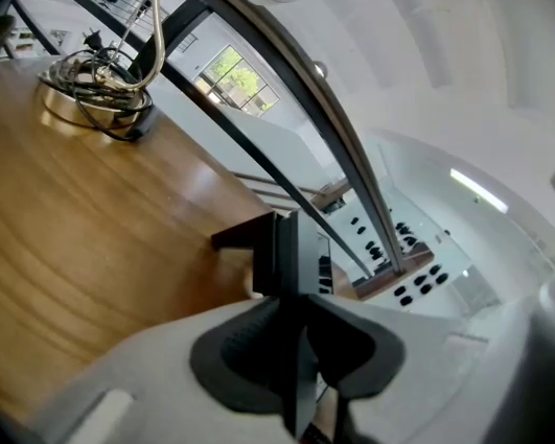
1. Does the surface at <192, 250> fall at a range of less than 0.08 m from the camera? Write 1 for yes and 0 for no.
0
2. I want to know how far the surface at <412, 122> is from the camera. Give it in metres. Round it.
About 1.9 m
3. Distance from the surface at <416, 284> to the telephone handset at <294, 255>? Give it in metres. Round it.
About 4.2 m
4. Please report the distance between the lens and the telephone handset at <294, 255>. Give it in metres. Round it.
About 0.1 m
5. how much deeper in the frame is the surface at <416, 284> than the surface at <165, 124>
Give it in metres. Round it.
About 2.4 m
